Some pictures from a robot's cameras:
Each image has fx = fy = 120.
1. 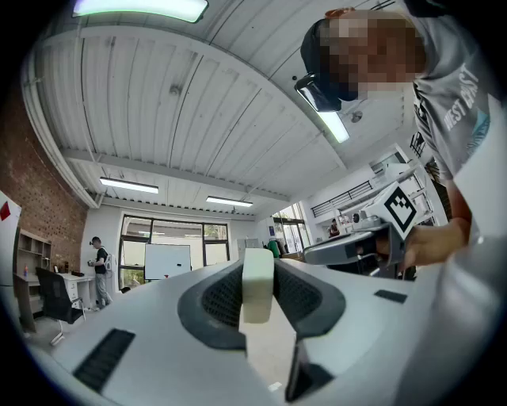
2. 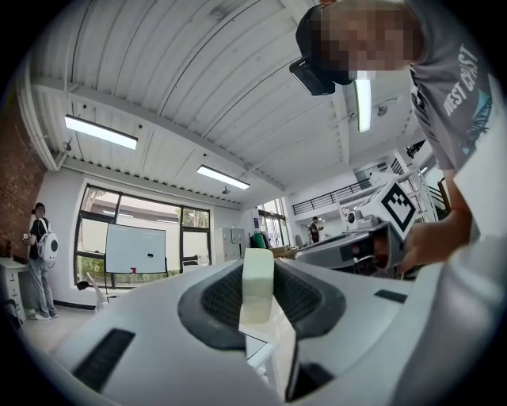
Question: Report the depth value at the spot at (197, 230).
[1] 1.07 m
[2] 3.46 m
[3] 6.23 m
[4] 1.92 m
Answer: 2

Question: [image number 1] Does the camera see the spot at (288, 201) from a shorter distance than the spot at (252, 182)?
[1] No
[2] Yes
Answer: 1

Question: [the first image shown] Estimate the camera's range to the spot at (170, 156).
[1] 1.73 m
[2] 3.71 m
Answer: 1

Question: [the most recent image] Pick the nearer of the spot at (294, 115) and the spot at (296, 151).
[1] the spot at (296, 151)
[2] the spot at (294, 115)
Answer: 2

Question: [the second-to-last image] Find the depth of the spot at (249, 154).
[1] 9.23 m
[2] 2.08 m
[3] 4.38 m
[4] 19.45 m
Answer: 2

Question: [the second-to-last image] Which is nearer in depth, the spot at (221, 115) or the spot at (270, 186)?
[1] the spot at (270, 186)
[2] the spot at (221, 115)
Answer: 2

